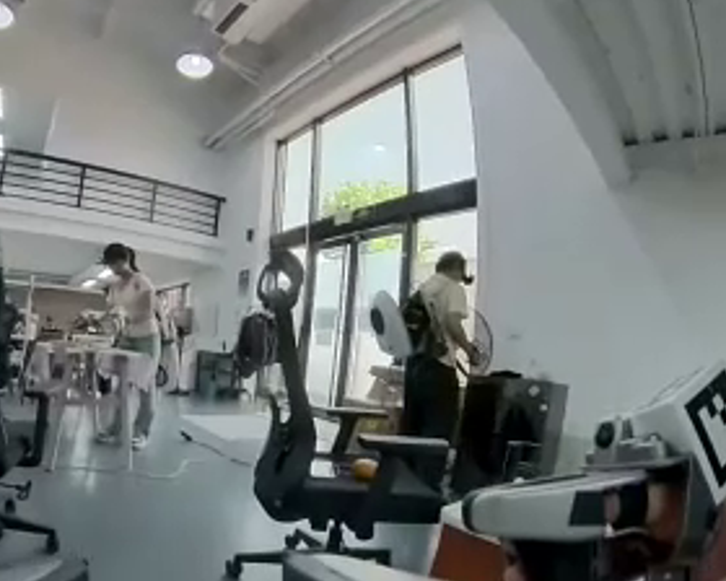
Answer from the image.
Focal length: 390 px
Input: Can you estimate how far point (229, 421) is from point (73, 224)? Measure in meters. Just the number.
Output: 3.80
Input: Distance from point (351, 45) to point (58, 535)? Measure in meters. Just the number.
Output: 5.71
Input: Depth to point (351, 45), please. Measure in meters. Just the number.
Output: 4.88
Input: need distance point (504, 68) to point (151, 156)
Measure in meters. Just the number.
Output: 5.16
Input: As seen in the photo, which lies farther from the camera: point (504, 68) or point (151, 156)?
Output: point (151, 156)
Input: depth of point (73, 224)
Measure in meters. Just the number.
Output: 4.65
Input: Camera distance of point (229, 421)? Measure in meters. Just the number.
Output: 3.78
